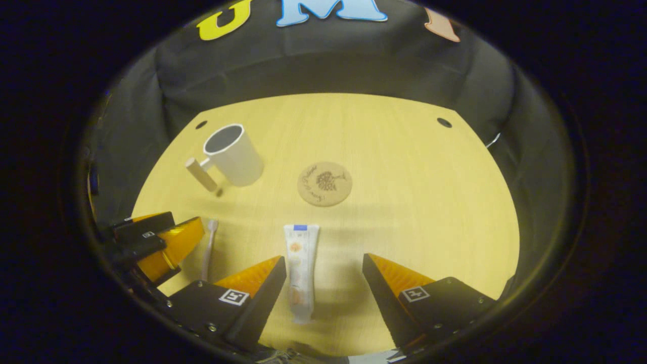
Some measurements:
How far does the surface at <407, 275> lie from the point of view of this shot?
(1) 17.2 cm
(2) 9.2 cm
2
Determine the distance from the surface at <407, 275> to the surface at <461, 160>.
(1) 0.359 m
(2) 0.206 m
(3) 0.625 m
1
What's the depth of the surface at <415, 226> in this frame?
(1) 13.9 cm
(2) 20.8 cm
2
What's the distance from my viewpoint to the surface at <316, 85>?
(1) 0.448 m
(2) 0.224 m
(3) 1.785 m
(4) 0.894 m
1
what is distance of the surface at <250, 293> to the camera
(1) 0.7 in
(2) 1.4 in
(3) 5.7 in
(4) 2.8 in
4
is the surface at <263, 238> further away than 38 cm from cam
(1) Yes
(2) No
2
